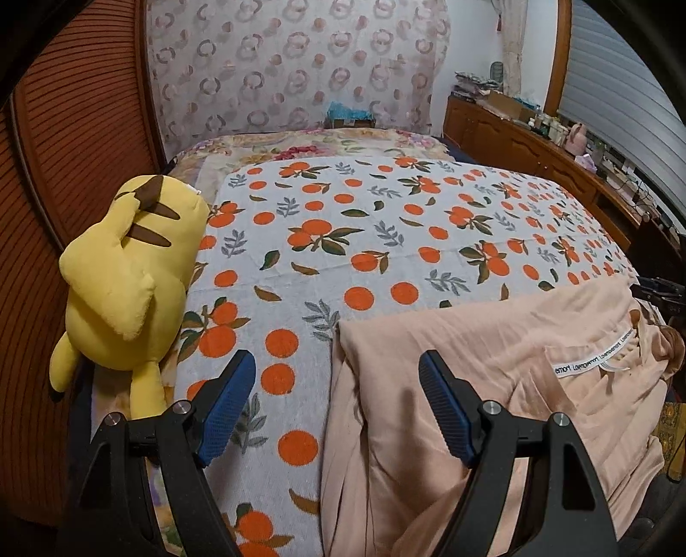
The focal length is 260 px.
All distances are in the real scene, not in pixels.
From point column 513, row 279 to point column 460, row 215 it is 0.092 m.
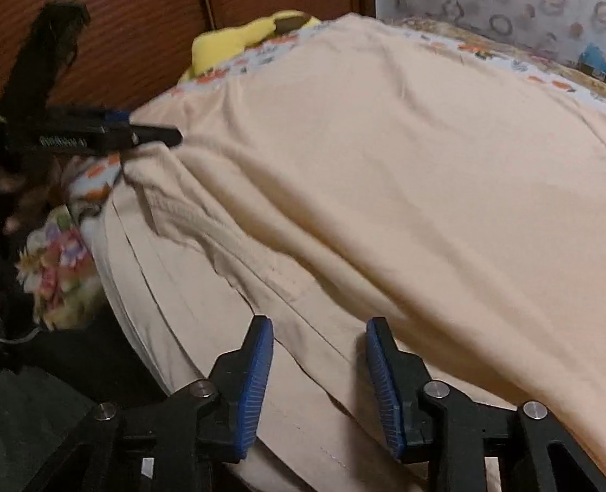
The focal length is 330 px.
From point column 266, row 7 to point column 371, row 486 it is 1.100 m.
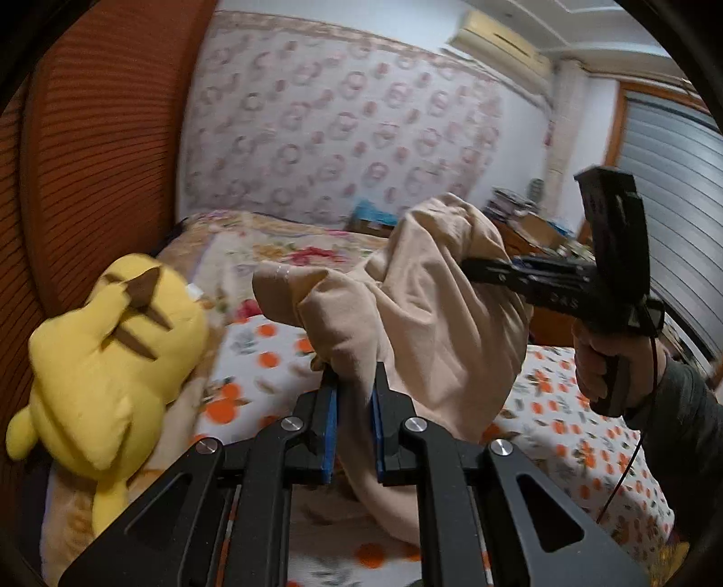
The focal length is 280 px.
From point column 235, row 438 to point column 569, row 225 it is 2.230 m.
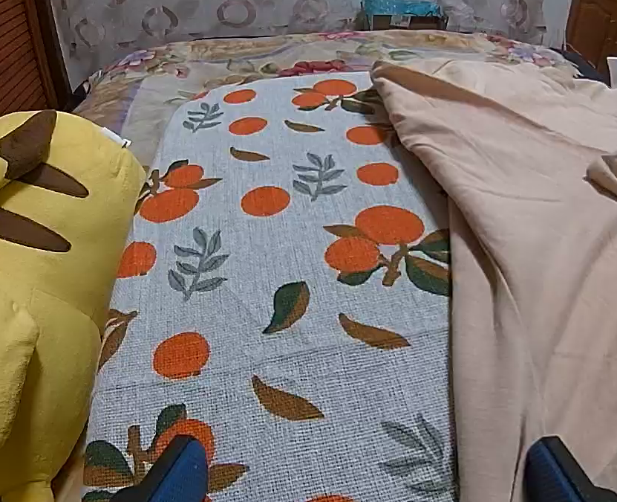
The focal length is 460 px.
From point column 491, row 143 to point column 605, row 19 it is 1.996 m.
